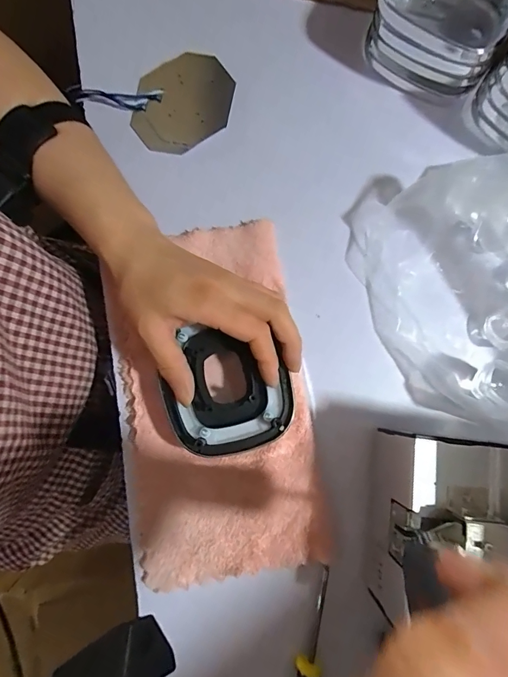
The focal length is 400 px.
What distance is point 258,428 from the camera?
0.307 m

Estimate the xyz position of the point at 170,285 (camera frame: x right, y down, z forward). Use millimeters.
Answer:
(-60, -38, 284)

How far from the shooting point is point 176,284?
0.283 m

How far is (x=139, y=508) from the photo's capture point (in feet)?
1.047

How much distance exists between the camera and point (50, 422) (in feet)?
1.019

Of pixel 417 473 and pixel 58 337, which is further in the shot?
pixel 58 337

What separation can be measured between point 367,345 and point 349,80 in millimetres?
276

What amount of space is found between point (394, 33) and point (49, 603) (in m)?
0.805

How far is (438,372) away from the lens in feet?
1.127

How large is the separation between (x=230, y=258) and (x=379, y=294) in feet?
0.449

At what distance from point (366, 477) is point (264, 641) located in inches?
5.91

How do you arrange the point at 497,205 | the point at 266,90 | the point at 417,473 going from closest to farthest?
the point at 417,473 → the point at 497,205 → the point at 266,90

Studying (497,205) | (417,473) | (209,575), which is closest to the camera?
(417,473)

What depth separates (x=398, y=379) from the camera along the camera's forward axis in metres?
0.348

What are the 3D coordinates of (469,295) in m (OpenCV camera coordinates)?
(0.197, -0.039, 0.361)

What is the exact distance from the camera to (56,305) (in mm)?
308

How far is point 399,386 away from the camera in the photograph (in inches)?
13.67

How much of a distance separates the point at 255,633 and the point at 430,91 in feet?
1.662

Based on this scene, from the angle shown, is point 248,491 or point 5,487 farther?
point 248,491

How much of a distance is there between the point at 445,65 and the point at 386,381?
0.915 ft

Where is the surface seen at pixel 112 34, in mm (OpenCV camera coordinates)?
(-194, -415, 541)

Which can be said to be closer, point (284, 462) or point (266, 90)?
point (284, 462)

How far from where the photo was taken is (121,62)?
568mm
